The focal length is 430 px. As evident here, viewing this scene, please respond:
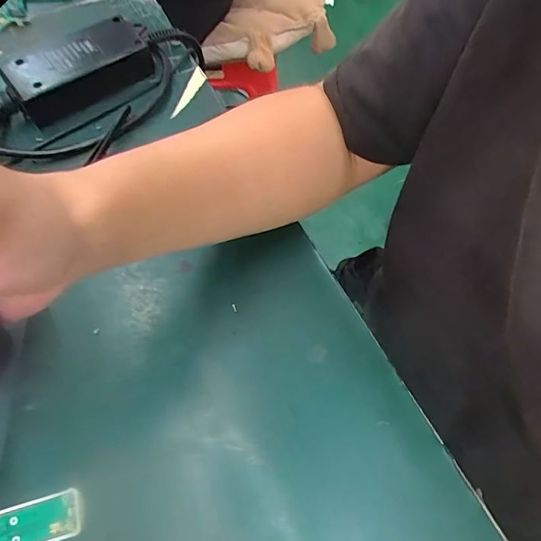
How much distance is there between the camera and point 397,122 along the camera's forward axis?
27.6 centimetres

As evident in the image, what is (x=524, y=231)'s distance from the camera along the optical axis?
23.6cm

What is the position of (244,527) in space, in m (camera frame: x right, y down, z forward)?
(-0.015, 0.155, 0.257)

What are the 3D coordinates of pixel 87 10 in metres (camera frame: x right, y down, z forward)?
(-0.188, -0.267, 0.447)

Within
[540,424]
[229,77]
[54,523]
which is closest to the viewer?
[54,523]

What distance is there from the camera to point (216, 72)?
0.81 meters

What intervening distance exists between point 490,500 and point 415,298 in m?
0.16

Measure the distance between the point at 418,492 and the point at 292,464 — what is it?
80mm

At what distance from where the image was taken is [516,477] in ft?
0.95

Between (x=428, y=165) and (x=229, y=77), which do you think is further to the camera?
(x=229, y=77)

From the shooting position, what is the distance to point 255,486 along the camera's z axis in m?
0.27

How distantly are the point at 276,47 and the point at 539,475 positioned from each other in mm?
790

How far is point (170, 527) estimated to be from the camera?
0.824 feet

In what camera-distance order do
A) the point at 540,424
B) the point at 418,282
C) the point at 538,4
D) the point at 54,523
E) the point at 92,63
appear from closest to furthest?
the point at 538,4, the point at 54,523, the point at 540,424, the point at 418,282, the point at 92,63

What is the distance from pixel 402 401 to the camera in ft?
0.92

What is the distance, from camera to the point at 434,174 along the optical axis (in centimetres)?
27.8

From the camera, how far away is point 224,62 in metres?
0.80

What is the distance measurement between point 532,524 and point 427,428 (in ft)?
0.32

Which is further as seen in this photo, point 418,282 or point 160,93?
point 160,93

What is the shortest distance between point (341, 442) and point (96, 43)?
1.227ft

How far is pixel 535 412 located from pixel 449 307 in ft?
0.28

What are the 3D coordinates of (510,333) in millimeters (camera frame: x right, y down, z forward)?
(155, 41, 272)

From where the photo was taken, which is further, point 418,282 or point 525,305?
point 418,282
